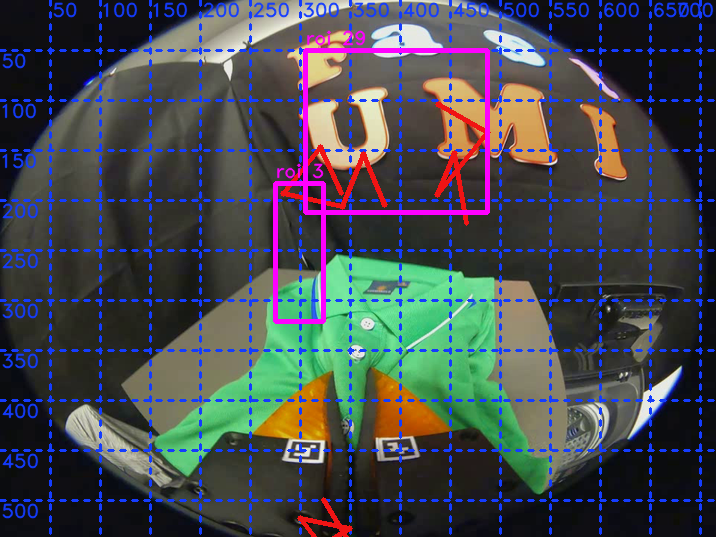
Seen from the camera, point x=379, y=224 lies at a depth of 877 millimetres.
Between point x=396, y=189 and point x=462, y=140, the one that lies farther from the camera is point x=396, y=189.
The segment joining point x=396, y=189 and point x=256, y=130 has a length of 662 millimetres.
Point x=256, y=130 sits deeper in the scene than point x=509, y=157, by 255 millimetres.
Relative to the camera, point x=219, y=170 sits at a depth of 752 millimetres.
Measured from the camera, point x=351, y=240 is 978 millimetres away.
